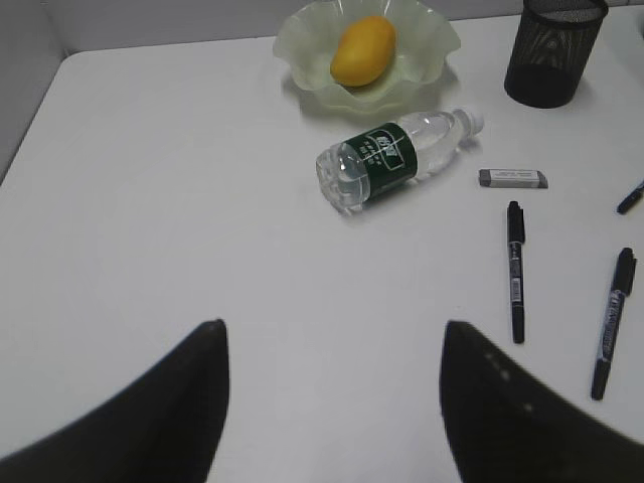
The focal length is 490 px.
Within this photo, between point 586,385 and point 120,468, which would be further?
point 586,385

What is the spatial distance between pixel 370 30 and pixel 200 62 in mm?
226

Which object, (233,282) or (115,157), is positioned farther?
(115,157)

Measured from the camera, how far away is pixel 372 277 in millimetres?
414

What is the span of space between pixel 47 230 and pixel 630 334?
49.9 cm

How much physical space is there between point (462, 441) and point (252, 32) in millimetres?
667

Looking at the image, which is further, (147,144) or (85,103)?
(85,103)

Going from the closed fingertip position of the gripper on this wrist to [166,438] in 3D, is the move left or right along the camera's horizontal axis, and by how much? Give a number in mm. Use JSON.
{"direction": "left", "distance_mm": 28}

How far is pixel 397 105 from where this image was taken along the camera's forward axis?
55.4cm

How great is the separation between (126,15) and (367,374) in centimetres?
55.5

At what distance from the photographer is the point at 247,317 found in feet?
1.30

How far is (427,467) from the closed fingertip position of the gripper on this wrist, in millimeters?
240

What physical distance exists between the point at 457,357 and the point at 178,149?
48.0cm

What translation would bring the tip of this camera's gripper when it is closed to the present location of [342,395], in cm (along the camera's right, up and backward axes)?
(1.2, -8.6, -23.0)

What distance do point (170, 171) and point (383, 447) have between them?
1.105 feet

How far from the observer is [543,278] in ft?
1.33

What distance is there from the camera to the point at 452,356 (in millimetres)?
109

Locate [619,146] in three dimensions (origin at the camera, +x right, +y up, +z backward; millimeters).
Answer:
(300, 79, -504)

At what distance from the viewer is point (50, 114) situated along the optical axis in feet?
1.92

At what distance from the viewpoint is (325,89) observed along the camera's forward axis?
1.725ft

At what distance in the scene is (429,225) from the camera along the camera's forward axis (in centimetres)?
44.8

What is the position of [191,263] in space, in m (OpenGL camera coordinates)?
(-0.114, -0.034, -0.433)

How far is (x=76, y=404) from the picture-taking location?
0.35m

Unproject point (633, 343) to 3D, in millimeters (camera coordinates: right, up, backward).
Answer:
(229, -88, -367)

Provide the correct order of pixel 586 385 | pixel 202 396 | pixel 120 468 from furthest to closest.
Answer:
pixel 586 385, pixel 202 396, pixel 120 468

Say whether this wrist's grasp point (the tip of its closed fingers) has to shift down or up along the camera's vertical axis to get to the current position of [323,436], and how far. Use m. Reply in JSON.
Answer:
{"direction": "down", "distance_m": 0.106}

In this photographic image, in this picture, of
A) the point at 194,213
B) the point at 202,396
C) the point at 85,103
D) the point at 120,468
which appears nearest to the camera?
the point at 120,468
